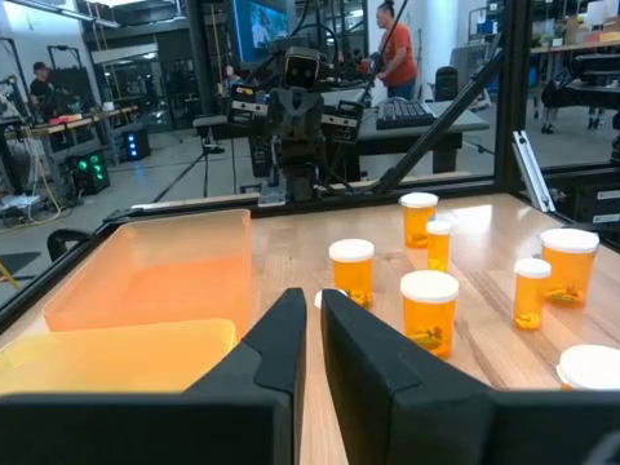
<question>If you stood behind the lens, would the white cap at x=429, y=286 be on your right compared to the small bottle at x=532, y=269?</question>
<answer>No</answer>
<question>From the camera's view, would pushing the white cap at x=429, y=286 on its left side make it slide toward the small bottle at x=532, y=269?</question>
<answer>Yes</answer>
